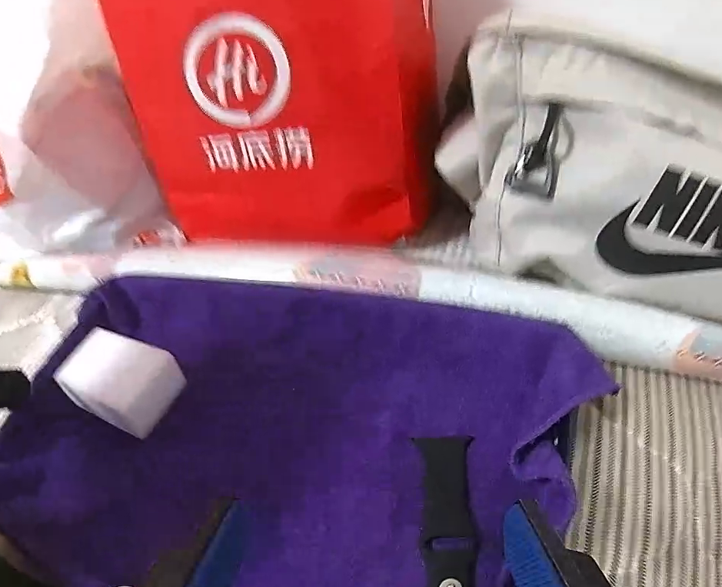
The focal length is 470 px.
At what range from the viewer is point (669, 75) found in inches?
8.80

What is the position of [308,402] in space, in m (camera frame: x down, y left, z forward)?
(0.062, 0.030, 0.267)

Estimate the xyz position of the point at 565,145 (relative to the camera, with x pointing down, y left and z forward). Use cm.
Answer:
(-9.4, -12.1, 26.1)

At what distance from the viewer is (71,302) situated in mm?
393

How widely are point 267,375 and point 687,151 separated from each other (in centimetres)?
29.2

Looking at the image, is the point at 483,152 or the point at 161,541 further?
the point at 483,152

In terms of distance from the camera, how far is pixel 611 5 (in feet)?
0.960

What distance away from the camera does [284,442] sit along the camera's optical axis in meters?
0.248

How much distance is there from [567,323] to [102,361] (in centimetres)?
28.5

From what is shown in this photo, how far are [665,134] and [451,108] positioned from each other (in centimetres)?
17.0

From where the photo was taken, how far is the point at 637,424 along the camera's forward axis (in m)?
0.235

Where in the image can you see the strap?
(447, 520)

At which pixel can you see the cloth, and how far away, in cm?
(289, 414), 26.2 cm

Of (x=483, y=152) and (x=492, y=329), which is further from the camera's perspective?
(x=483, y=152)

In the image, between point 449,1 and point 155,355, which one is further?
point 449,1

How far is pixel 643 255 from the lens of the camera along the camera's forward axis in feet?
0.822

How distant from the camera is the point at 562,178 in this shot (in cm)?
26.5

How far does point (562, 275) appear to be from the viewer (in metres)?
0.280

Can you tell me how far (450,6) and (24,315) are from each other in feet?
1.586
